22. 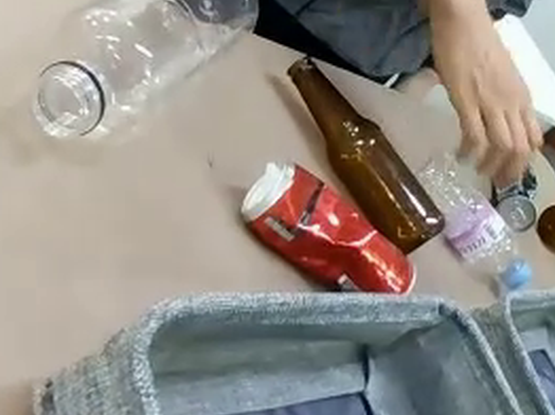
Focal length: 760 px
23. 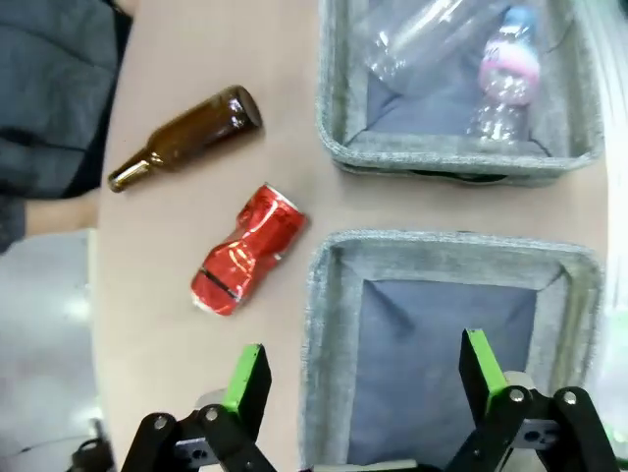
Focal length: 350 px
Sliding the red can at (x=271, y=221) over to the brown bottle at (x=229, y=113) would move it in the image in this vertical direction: up.
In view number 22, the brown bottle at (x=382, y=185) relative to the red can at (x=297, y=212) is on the right.
